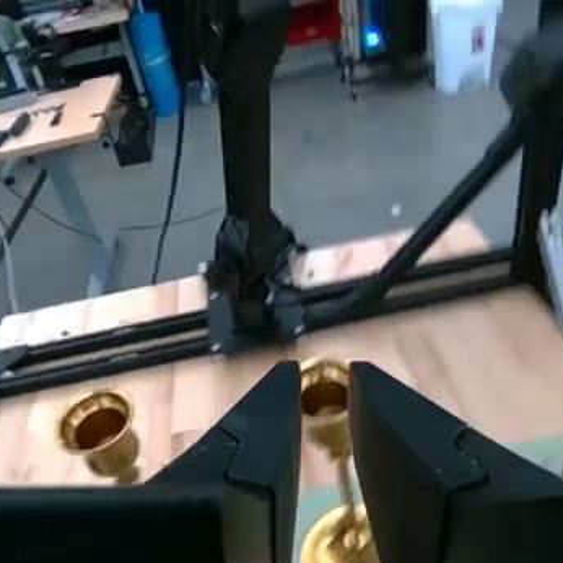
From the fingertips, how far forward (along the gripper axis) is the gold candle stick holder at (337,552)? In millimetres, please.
141 millimetres
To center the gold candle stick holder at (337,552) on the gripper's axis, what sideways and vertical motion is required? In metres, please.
right 0.023 metres, down 0.190 metres
